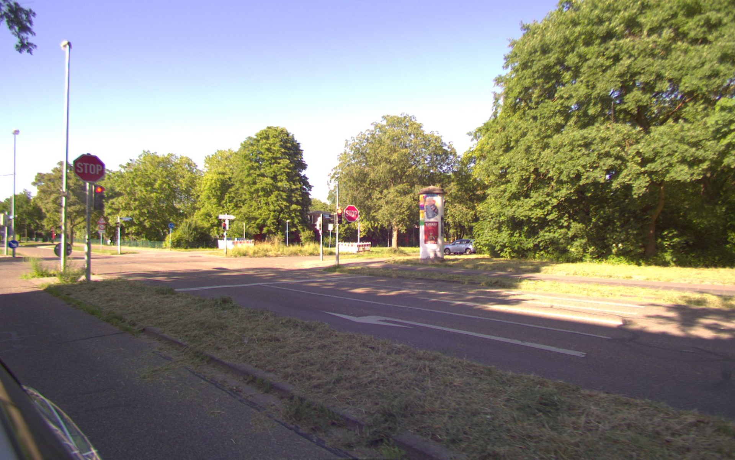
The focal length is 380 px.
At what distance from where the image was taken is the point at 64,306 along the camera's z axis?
813cm

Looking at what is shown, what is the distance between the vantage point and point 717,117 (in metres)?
11.6

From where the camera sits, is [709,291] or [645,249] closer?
[709,291]

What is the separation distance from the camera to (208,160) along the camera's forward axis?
75.9 meters

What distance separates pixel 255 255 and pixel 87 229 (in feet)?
181

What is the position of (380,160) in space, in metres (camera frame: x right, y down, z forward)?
(1.53, -5.52, 31.76)

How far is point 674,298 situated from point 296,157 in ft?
170

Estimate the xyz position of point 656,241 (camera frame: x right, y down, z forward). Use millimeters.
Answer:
(14170, 580, 18358)

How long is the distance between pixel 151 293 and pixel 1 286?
613 centimetres

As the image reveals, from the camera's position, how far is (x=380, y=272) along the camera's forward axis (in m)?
17.3

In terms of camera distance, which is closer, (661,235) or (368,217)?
(661,235)

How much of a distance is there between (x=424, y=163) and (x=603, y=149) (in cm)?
1451

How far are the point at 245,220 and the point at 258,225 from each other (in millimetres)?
4767

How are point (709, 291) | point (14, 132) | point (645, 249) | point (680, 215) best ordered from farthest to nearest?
point (14, 132) > point (680, 215) > point (645, 249) > point (709, 291)

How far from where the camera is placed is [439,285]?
13.1 metres

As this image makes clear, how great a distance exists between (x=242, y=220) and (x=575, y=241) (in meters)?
45.3

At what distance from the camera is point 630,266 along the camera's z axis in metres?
16.6

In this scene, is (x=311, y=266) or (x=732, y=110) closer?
(x=732, y=110)

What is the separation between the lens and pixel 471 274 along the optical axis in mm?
15885

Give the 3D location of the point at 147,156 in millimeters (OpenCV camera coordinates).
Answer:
(-43047, -14057, 76698)

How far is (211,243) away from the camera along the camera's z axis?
46718 millimetres

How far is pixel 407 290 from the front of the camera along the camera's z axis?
38.1 ft

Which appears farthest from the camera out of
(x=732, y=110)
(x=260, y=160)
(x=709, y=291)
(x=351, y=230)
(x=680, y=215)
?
(x=351, y=230)
